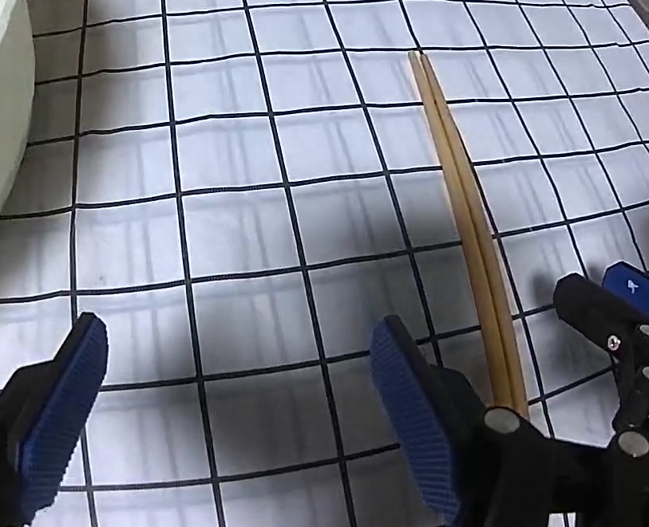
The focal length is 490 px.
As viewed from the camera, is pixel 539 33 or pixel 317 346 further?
pixel 539 33

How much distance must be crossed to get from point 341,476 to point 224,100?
174mm

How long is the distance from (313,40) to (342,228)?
0.11m

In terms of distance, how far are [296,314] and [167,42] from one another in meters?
0.16

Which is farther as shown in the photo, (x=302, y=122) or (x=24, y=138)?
(x=302, y=122)

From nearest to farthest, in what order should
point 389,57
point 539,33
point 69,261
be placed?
point 69,261
point 389,57
point 539,33

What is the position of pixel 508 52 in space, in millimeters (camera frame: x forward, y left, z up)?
(268, -119, 125)

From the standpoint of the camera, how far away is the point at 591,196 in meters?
0.24

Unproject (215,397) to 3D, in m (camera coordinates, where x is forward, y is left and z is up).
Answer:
(0.174, 0.039, -0.050)

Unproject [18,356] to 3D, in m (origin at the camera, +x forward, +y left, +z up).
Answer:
(0.162, 0.117, -0.041)

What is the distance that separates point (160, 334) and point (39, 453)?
110mm

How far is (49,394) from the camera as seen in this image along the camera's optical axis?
0.257ft

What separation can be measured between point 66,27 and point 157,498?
244mm

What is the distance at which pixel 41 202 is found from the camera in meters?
0.19

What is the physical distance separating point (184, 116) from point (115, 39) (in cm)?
6.8

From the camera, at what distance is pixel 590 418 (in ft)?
0.65

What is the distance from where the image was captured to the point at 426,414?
8.8 cm

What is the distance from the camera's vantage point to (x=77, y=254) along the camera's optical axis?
7.15 inches

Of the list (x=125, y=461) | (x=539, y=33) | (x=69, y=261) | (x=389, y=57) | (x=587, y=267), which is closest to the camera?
(x=125, y=461)

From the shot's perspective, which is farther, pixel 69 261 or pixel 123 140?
pixel 123 140

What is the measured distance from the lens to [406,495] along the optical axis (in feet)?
0.57

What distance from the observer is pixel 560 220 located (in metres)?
0.23

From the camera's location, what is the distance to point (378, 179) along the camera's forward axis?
0.22 meters
